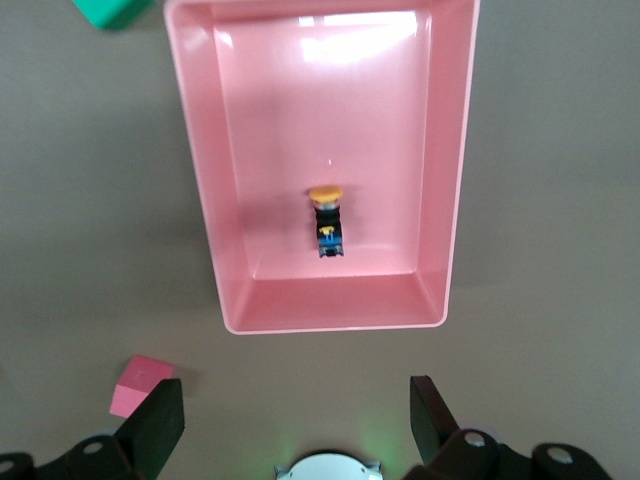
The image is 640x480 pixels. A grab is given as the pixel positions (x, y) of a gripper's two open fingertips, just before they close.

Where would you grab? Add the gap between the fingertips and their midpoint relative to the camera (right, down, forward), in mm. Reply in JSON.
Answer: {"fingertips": [[308, 221], [348, 216]], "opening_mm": 48, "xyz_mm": [7, -27, 462]}

